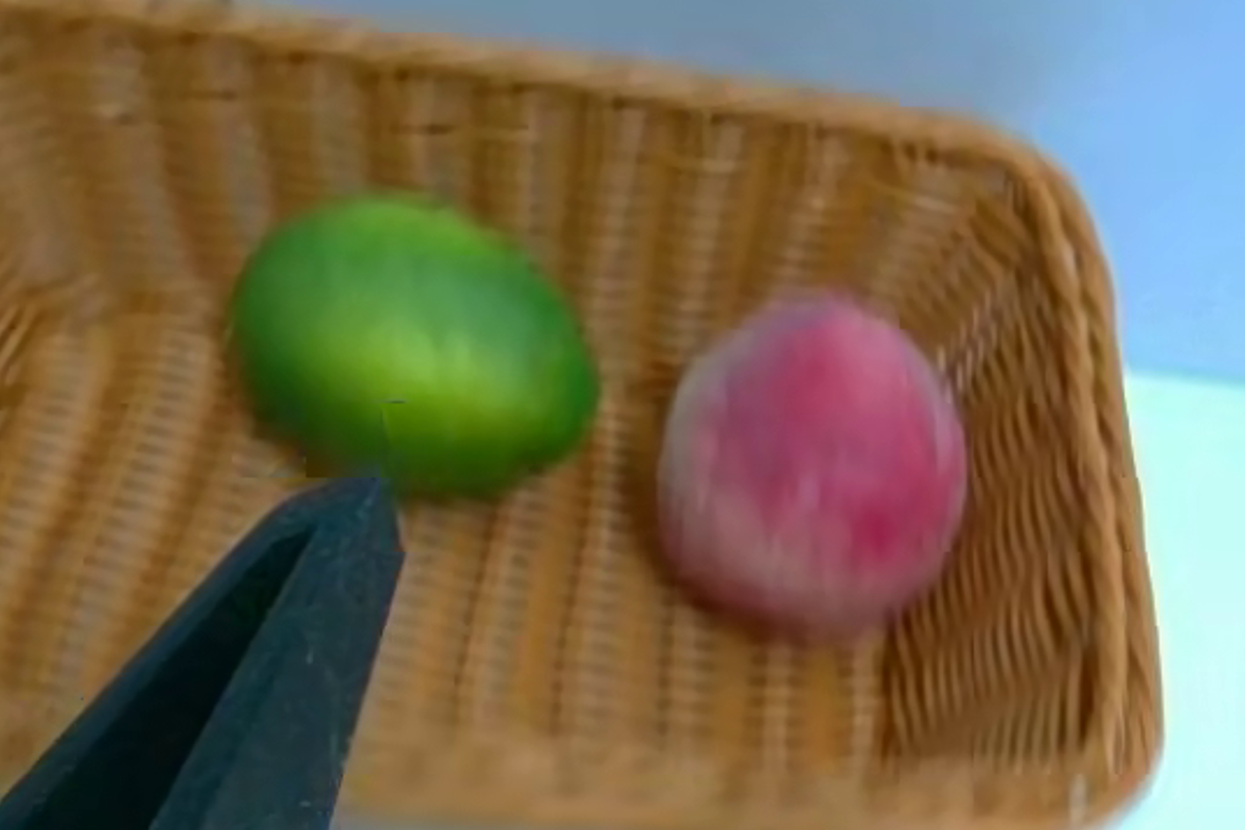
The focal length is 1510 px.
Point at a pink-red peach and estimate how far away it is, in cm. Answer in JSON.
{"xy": [810, 434], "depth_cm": 32.0}
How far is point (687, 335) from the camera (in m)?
0.403
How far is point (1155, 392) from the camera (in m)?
0.460
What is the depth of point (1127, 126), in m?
0.382
